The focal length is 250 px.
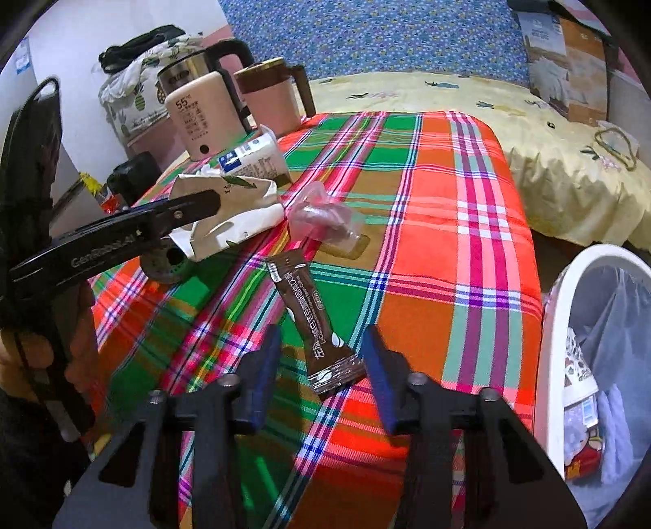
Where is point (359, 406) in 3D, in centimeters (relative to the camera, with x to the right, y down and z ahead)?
(2.0, 6.4, 10.5)

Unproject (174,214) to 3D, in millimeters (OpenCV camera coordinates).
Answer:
(-82, -32, 126)

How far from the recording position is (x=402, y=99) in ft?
2.151

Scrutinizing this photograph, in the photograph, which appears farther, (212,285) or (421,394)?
(212,285)

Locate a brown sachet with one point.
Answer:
[311,313]

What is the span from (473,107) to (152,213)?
0.857m

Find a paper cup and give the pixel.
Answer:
(578,366)

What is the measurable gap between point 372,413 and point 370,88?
1.109 meters

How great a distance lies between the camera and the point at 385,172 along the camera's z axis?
22.2 centimetres

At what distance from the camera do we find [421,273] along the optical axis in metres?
0.142

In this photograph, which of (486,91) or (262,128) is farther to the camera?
(486,91)

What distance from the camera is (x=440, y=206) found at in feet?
0.574

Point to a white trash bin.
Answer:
(578, 326)

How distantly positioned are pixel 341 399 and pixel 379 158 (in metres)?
0.232

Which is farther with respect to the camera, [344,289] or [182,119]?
[182,119]

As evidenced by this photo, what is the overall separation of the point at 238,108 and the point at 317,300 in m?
0.453

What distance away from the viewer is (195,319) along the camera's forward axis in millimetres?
163

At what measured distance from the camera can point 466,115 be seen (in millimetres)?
302

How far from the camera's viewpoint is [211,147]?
40.8cm

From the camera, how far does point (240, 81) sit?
0.991 feet
